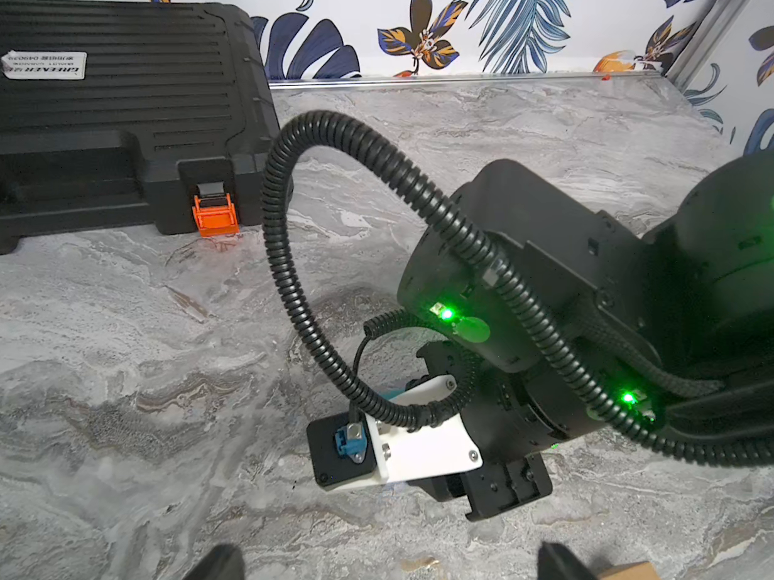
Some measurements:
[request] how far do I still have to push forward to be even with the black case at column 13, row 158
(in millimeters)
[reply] 304
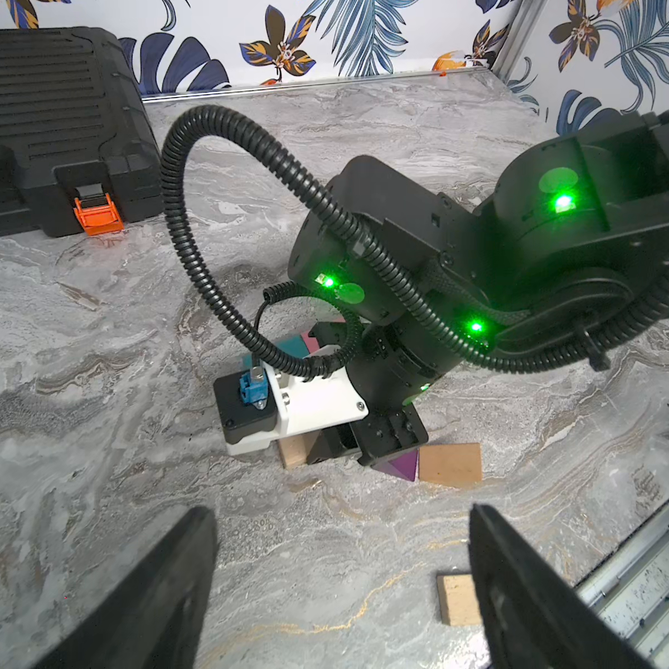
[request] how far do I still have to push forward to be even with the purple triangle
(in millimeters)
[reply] 175
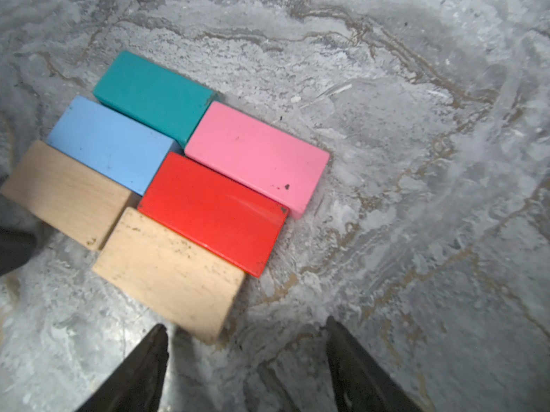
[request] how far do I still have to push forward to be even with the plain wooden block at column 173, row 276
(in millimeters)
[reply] 8
